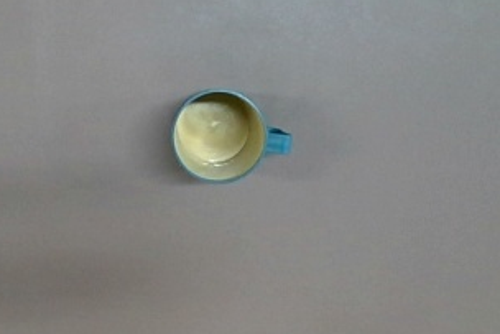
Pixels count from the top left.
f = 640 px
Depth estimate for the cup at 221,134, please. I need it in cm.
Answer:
About 63.7 cm.
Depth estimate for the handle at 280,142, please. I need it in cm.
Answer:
About 62.2 cm.
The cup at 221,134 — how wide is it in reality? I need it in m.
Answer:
Somewhere near 0.089 m.
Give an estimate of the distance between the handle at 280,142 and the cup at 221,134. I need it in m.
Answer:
Somewhere around 0.059 m.
